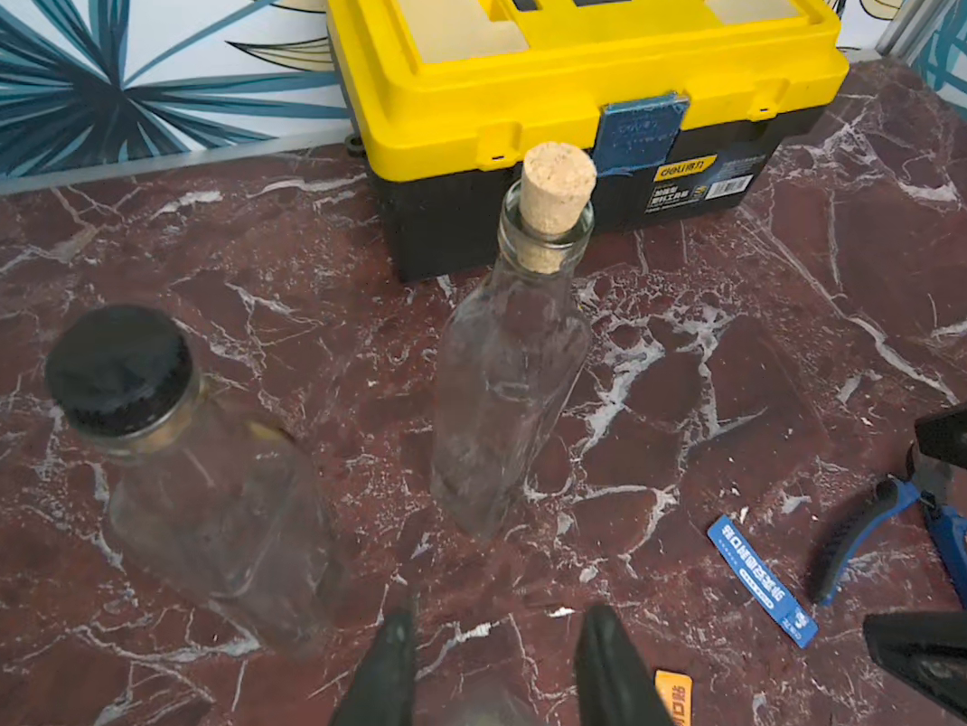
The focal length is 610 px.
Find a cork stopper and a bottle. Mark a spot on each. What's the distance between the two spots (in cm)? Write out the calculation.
Cork stopper: pixel (557, 165), depth ≈ 18.4 cm
Bottle: pixel (514, 342), depth ≈ 22.9 cm
Difference in the image plane ≈ 5.5 cm
Depth difference = 22.9 - 18.4 = 4.5 cm
Distance = √(difference in the image plane² + depth difference²) = √(5.5² + 4.5²) = 7.1 cm
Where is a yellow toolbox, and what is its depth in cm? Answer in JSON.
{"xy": [647, 48], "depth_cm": 39.1}
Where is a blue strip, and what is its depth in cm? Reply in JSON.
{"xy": [744, 561], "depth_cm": 40.0}
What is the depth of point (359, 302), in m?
0.47
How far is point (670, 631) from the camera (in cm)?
37.3
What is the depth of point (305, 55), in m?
0.53
